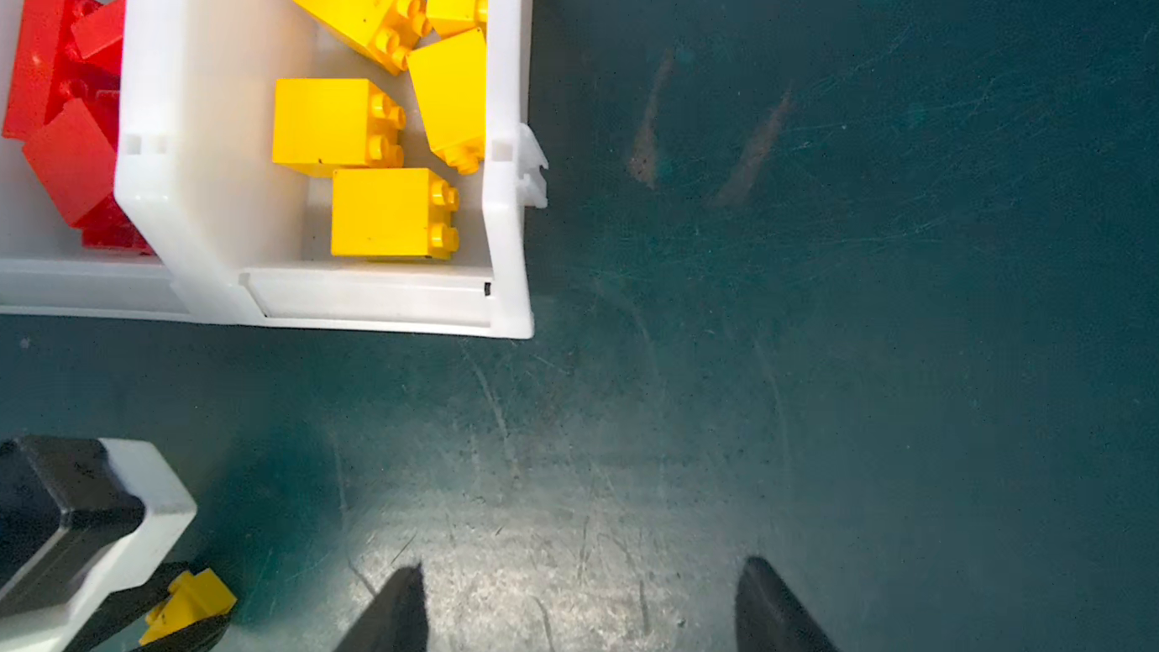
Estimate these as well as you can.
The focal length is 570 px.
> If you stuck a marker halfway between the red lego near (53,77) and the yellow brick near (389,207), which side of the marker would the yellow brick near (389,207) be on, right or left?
right
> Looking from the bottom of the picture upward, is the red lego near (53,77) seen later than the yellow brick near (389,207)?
yes
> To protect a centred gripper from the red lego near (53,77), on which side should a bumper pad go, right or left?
left
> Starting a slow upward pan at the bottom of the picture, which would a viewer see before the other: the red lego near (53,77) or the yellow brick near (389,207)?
the yellow brick
